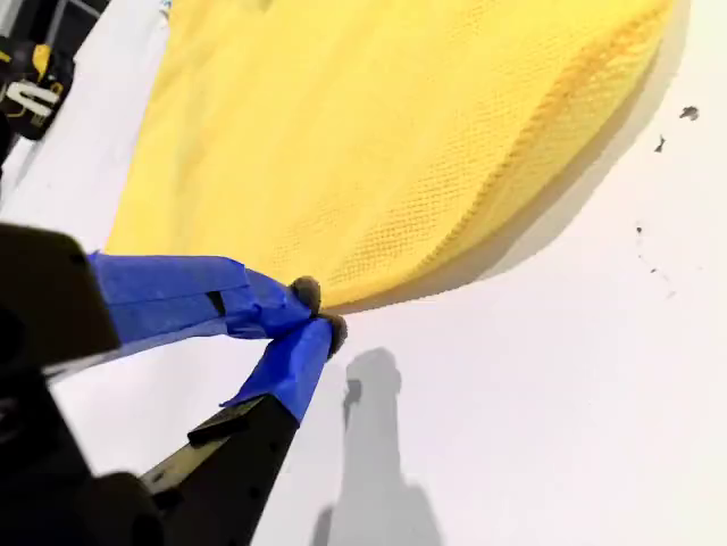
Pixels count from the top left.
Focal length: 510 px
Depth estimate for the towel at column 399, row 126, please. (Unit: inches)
7.1 inches
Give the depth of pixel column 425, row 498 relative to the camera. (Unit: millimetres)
131 millimetres
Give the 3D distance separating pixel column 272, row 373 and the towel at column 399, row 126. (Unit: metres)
0.104 metres
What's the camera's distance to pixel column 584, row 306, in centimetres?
11.9 centimetres
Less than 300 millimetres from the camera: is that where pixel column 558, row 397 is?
yep
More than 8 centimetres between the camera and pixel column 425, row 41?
yep
